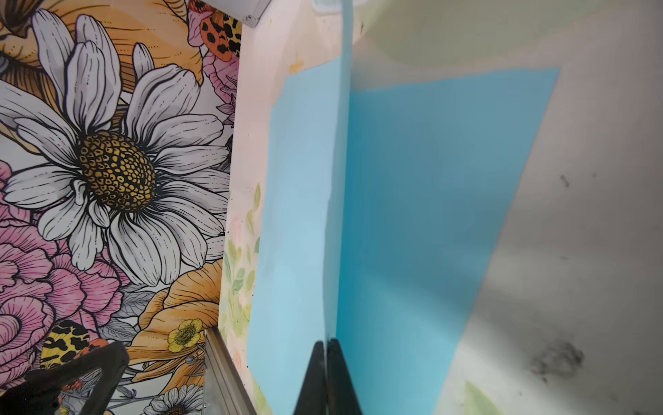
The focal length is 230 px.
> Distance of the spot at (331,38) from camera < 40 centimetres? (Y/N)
Y
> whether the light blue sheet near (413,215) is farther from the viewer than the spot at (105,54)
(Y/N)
N
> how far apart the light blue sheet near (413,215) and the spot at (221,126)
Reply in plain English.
distance from the light blue sheet near (413,215) to the spot at (221,126) is roughly 38.1 centimetres
